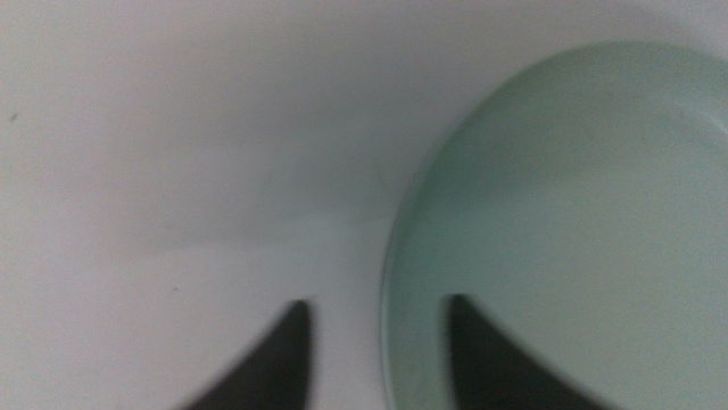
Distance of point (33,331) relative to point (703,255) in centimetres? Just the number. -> 23.5
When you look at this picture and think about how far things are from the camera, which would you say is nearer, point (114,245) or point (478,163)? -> point (114,245)
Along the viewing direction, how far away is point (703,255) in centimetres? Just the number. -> 20.5
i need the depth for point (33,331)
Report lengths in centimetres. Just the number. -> 14.5
